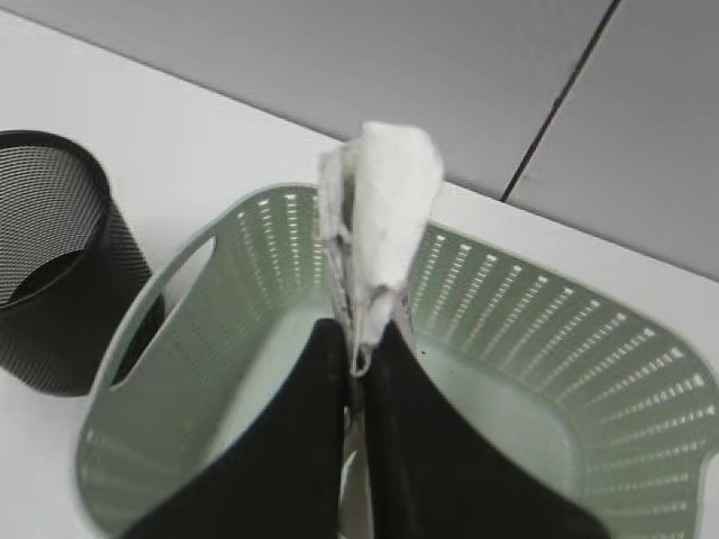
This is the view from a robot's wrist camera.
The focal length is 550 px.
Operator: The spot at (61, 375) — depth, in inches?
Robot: 9.6
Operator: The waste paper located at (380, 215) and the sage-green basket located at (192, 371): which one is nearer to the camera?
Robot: waste paper
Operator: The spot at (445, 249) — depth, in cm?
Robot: 23.7
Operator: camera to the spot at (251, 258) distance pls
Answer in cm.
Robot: 25.0
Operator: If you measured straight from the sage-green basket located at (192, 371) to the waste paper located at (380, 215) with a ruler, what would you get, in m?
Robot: 0.161
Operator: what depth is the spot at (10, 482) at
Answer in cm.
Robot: 24.3
